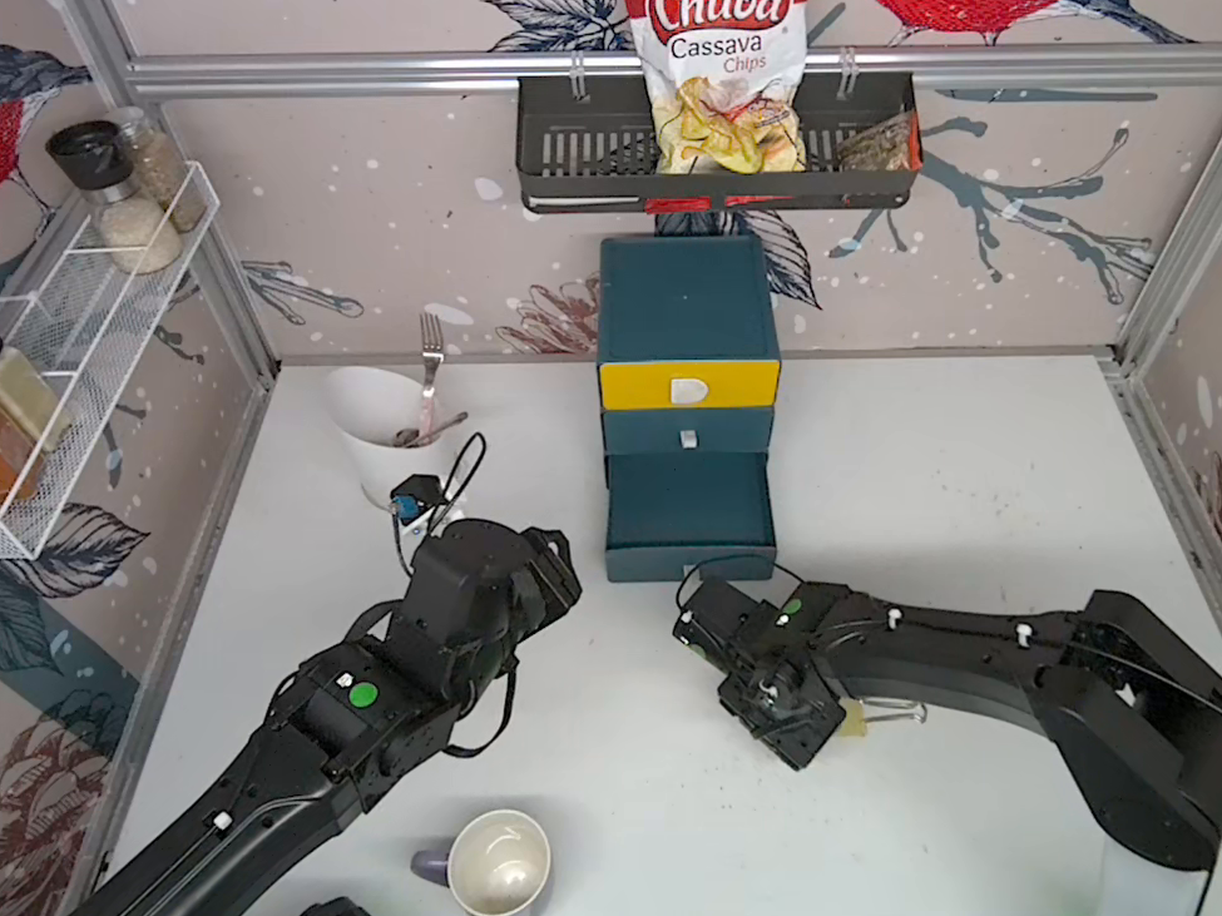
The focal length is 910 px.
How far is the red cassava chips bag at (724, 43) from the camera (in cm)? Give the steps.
Opposite edges: (637, 43), (811, 43)
True size ≈ 16.2 cm
Size in pixels = 811 − 637 = 174 px
Distance = focal length × true size ÷ size in pixels = 910 × 16.2 ÷ 174 = 84.7 cm
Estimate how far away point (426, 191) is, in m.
1.096
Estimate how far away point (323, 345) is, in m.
1.259
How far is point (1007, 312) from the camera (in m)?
1.222
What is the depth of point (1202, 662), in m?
0.514
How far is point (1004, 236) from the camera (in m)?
1.159
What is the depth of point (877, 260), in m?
1.182
